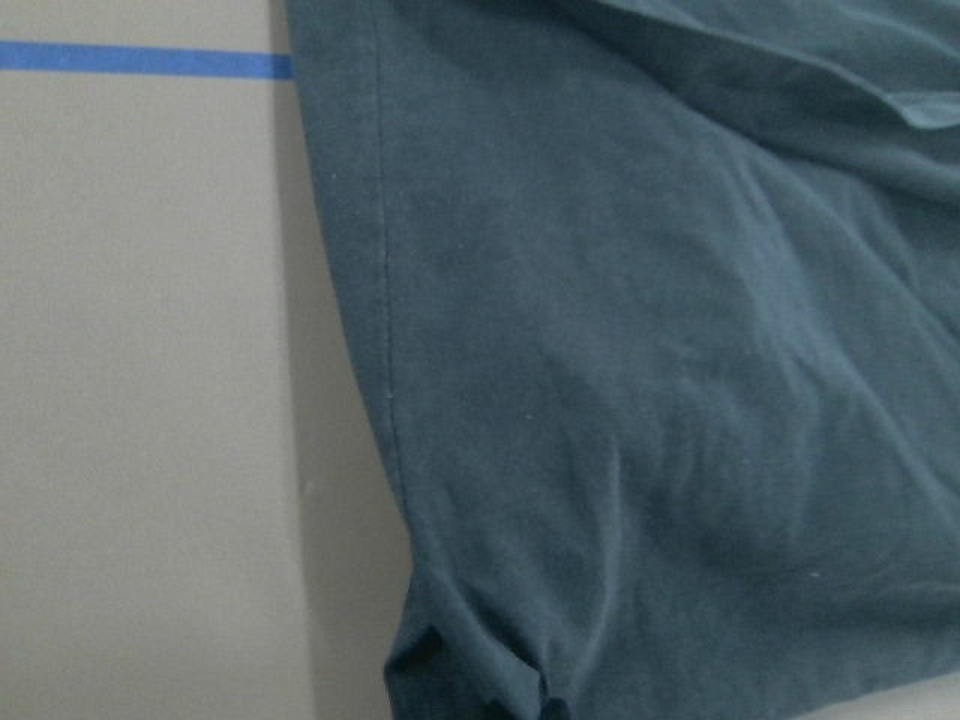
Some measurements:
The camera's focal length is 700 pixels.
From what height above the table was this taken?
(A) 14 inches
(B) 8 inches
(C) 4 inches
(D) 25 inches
(B) 8 inches
